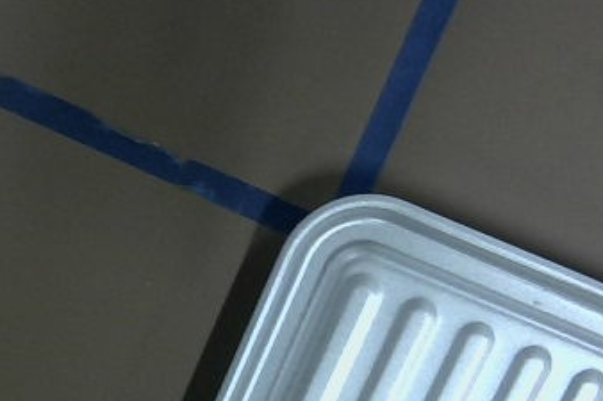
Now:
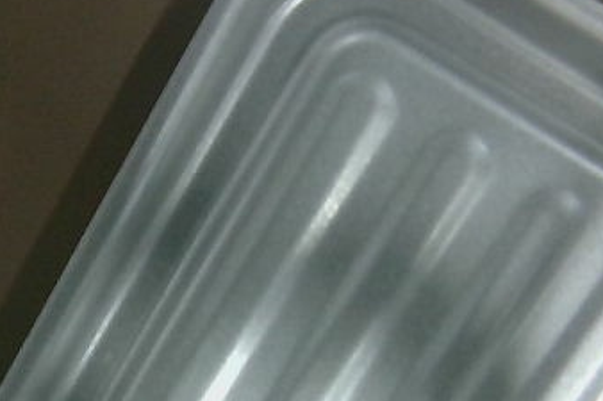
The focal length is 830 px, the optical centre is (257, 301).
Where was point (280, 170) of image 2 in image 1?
[321, 331]
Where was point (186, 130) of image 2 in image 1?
[267, 319]
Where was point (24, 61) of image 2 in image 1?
[169, 290]
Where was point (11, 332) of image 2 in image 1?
out of view
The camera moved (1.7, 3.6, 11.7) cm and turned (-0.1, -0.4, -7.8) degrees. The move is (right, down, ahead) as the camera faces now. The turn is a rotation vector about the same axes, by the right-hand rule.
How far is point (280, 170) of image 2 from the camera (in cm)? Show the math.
Same point in image 1: (321, 331)
Lens distortion: small
Without the rotation = (321, 331) rotated by (0.1, 0.4, 7.8) degrees = (322, 338)
Shift in y = 338 - 170 = 168 px
Pixels from centre = 338 - 301 = 37 px
Depth = (focal length · move down - pixels from centre · move ahead) / shift = (830 · 3.6 - 37 · 11.7) / 168 = (2988 - 432.9) / 168 = 2555.1 / 168 = 15.2 cm
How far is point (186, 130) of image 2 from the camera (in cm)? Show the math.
Same point in image 1: (267, 319)
Lens distortion: small
Without the rotation = (267, 319) rotated by (0.1, 0.4, 7.8) degrees = (270, 319)
Shift in y = 319 - 130 = 189 px
Pixels from centre = 319 - 301 = 18 px
Depth = (focal length · move down - pixels from centre · move ahead) / shift = (830 · 3.6 - 18 · 11.7) / 189 = (2988 - 210.6) / 189 = 2777.4 / 189 = 14.7 cm
